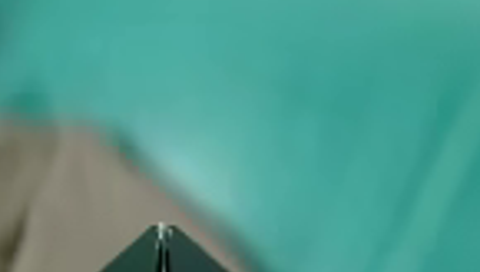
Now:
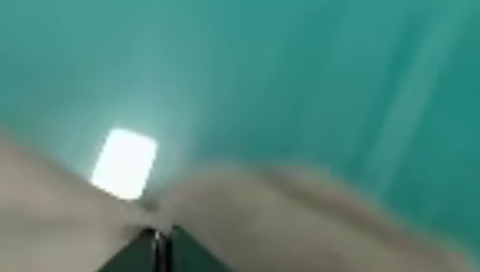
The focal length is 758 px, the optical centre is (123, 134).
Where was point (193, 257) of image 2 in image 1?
on the gripper
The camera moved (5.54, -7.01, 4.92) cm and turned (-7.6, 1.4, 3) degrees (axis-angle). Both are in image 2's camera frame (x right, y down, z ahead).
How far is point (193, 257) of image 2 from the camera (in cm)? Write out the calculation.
Match in image 1: it moves with the camera, so can't triangulate
Depth by eye: about 15.1 cm
